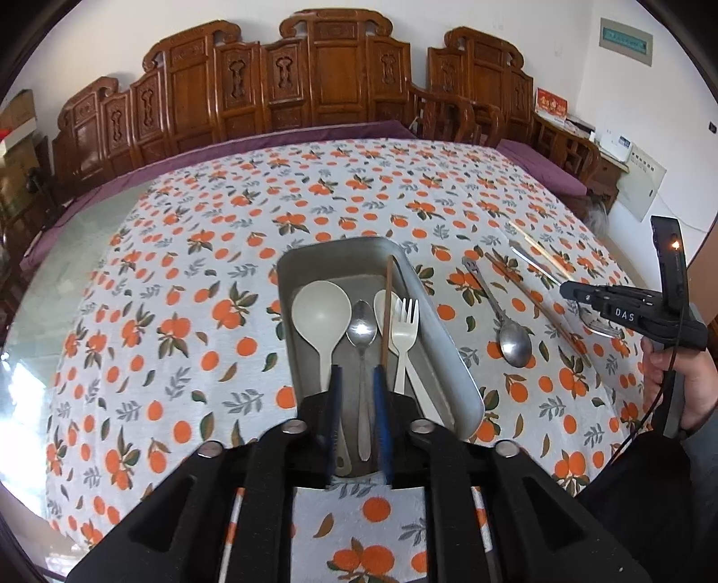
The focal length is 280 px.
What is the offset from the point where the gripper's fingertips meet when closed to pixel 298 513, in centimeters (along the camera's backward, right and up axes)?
(-3.1, -4.6, -12.4)

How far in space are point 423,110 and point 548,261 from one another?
954 millimetres

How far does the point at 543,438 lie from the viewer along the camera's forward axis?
0.643ft

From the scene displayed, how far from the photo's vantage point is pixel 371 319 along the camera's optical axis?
25.3 cm

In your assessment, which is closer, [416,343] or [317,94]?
[416,343]

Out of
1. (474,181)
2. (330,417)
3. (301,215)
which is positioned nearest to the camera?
(330,417)

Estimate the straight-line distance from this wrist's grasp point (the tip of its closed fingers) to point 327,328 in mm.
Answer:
124

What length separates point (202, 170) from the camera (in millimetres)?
535

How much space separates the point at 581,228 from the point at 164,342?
0.761m

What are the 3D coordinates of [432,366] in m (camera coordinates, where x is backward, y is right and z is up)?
(-0.244, 0.068, -0.056)

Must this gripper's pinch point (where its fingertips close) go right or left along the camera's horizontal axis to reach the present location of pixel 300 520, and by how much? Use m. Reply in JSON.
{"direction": "left", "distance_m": 0.043}

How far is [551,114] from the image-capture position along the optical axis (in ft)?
3.594

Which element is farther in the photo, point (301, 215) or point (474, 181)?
point (474, 181)

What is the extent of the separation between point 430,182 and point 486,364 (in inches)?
14.76

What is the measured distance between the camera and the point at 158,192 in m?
0.480

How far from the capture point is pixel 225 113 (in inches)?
36.95

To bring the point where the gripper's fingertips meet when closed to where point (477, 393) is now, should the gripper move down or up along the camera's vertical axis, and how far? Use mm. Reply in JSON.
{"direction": "down", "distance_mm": 28}

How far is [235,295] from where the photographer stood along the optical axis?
29.2cm

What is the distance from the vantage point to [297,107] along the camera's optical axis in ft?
3.301

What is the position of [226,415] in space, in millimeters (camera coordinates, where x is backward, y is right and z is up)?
(-208, -116, -96)

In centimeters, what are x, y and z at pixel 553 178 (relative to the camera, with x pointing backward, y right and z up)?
(-86.0, 82.6, 53.5)

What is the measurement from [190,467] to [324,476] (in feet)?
0.125

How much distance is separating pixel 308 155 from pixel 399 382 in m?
0.543

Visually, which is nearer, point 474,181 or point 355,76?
point 474,181

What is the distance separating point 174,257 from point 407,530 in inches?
16.84

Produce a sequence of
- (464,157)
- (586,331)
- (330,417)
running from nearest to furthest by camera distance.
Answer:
1. (330,417)
2. (586,331)
3. (464,157)

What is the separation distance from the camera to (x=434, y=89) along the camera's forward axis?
3.431ft
